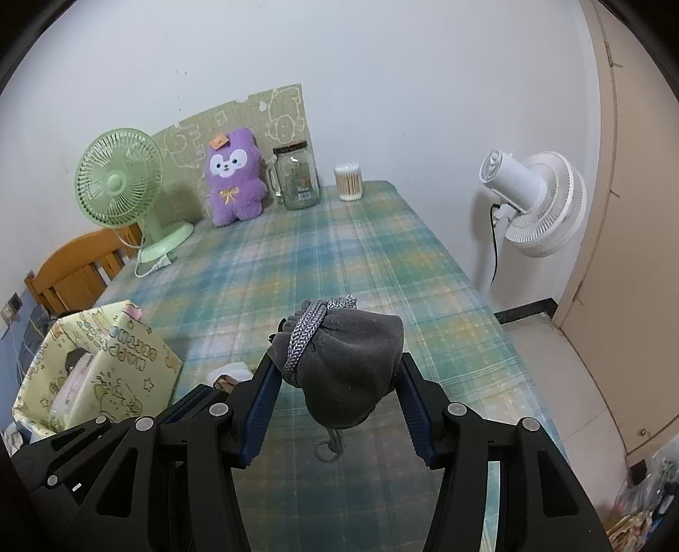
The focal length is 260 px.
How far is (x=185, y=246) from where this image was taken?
1.660ft

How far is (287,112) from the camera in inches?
19.34

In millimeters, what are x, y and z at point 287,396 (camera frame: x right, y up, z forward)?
(-42, -88, 207)

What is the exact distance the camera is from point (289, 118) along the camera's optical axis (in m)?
0.502

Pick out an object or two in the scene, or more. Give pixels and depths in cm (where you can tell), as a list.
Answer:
- sock [231,372]
- grey drawstring pouch [352,361]: 9.7 cm
- wooden chair [81,268]
- white floor fan [535,204]: 45.3 cm

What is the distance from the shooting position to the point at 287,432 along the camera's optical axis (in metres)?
0.181

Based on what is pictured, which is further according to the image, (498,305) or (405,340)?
(498,305)

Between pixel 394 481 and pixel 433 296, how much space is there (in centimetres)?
19.1

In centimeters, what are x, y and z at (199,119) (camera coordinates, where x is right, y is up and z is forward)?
(-33.3, 41.8, 46.4)

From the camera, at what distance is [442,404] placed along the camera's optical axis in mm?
78

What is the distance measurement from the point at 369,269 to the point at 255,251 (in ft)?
0.667

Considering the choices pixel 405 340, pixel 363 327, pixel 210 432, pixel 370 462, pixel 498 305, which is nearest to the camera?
pixel 210 432

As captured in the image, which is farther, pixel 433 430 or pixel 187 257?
pixel 187 257

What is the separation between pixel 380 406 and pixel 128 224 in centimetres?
58.7

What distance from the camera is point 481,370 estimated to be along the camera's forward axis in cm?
19.2

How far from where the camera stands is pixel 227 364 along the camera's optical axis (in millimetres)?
242

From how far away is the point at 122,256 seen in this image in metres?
0.639

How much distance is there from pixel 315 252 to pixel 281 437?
0.265 metres
